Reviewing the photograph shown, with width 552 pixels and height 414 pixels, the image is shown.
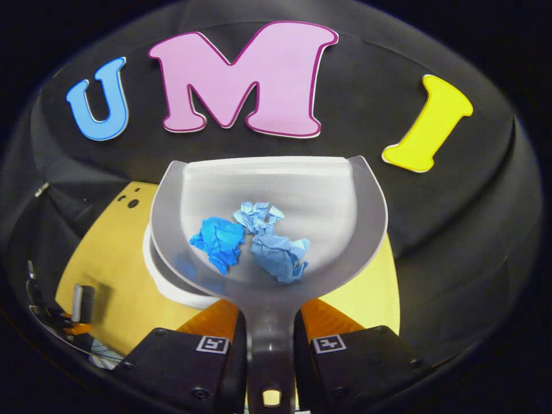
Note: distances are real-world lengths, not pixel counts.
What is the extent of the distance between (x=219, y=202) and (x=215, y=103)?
28.1cm

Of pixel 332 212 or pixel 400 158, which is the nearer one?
pixel 332 212

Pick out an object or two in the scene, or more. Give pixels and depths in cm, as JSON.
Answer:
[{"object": "black cloth wall", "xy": [414, 218], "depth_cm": 52.3}, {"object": "grey dustpan", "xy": [311, 190], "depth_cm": 17.5}]

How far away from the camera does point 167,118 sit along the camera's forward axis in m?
0.339

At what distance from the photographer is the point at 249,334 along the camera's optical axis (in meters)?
0.076

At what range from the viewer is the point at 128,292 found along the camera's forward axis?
331 mm

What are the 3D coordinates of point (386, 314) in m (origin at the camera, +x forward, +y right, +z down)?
(0.335, 0.293, 0.311)

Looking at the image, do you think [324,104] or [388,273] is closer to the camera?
[324,104]

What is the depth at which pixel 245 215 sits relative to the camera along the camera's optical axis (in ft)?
0.560

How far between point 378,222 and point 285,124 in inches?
11.89

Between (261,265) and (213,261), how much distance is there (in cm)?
4.4

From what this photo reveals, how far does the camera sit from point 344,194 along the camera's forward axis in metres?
0.172

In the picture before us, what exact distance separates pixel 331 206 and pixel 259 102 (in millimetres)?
280

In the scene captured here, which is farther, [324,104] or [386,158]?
[386,158]

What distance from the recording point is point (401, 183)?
0.412 meters

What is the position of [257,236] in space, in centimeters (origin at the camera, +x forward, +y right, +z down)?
(16.1, -1.6, 2.9)

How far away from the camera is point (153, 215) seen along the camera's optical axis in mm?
134

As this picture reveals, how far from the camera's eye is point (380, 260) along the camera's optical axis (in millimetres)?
471
